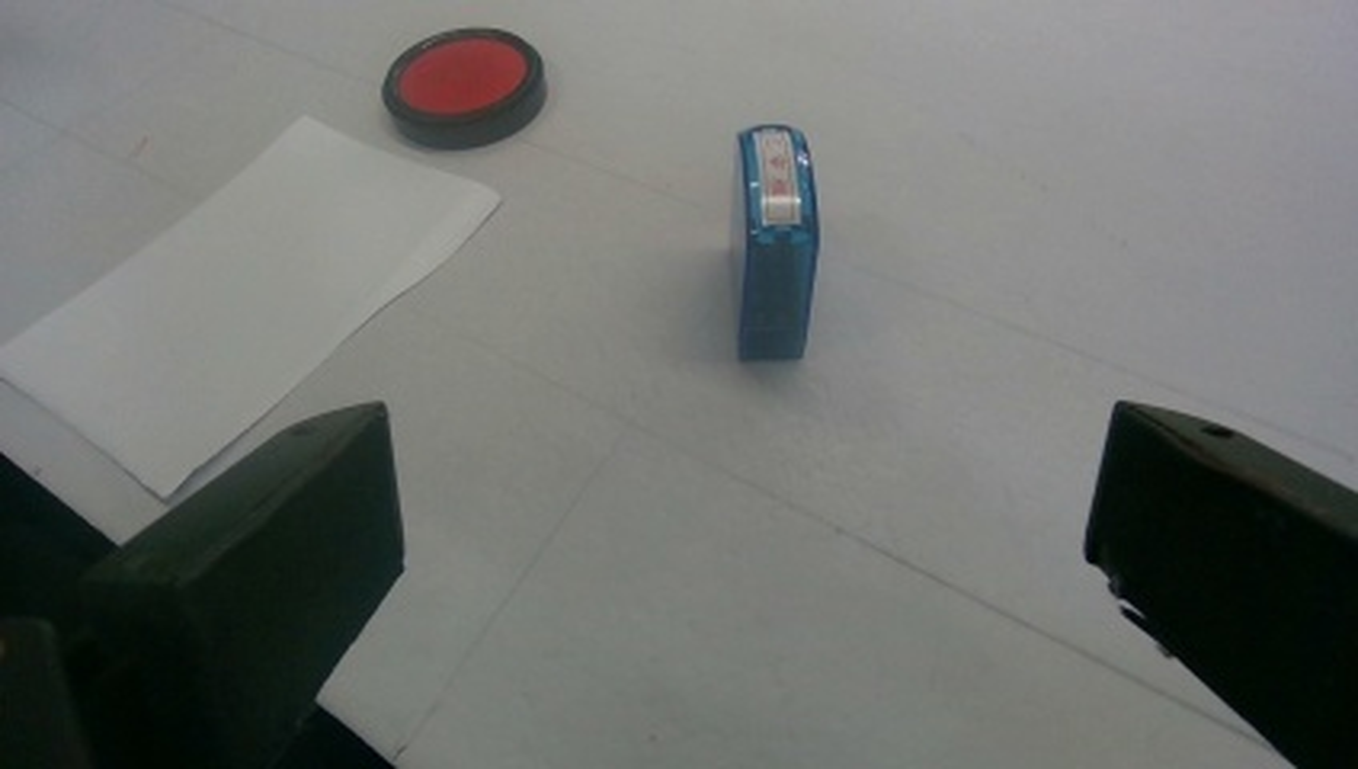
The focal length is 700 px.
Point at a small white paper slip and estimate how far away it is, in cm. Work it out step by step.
Position in the image: (177, 350)
Endpoints: (78, 427), (399, 157)
Apparent size = sqrt((399 - 78)^2 + (427 - 157)^2) = 419 px
Real size ≈ 14.8 cm
Depth = focal length * real size / apparent size = 700 * 14.8 / 419 = 24.7 cm
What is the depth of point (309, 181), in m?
0.284
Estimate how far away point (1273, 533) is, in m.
0.066
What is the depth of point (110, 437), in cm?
22.3
